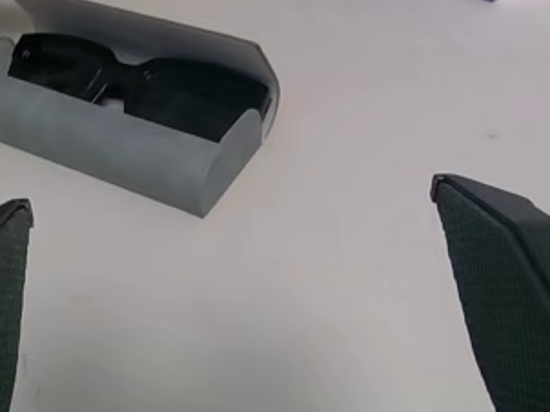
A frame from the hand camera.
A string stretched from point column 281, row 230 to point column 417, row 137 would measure 0.09 meters.
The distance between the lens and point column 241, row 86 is 0.34 meters.
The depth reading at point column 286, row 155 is 0.34 meters.
